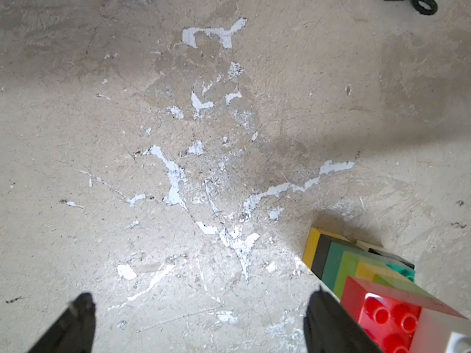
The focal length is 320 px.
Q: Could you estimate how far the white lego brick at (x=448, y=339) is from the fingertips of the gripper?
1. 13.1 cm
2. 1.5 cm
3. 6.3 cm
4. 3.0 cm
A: 1
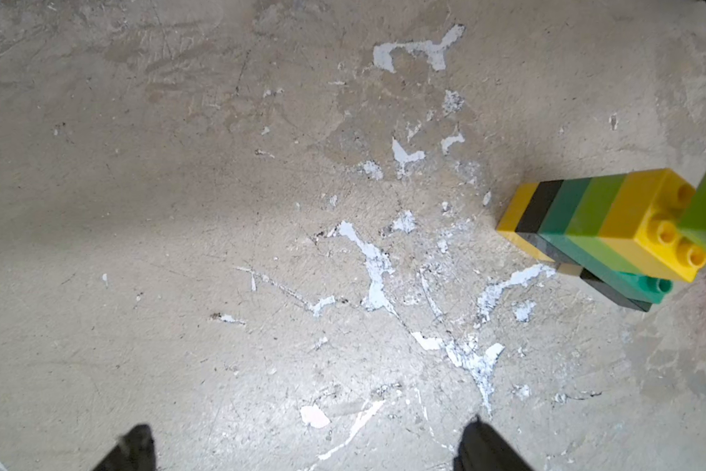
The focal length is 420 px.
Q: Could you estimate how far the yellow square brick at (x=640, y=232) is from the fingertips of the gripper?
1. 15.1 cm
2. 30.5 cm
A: 1
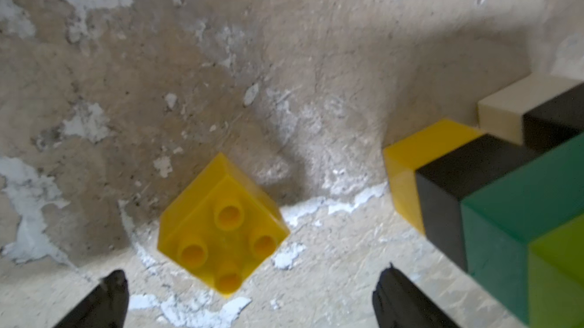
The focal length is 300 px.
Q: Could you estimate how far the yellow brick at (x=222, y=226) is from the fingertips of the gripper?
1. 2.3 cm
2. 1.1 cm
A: 1
